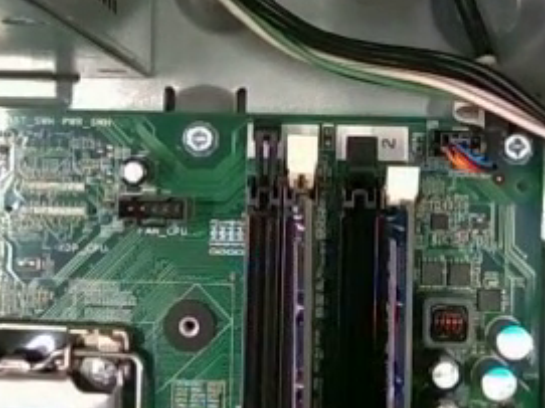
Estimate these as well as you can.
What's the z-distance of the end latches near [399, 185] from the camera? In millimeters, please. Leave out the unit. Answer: 165
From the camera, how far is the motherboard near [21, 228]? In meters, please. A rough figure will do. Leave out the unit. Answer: 0.19
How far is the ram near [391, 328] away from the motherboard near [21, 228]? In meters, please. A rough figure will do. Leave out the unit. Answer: 0.09
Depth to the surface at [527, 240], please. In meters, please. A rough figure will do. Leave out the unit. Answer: 0.18
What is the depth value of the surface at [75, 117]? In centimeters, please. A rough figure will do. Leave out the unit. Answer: 19
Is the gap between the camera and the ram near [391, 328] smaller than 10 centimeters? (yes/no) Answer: No
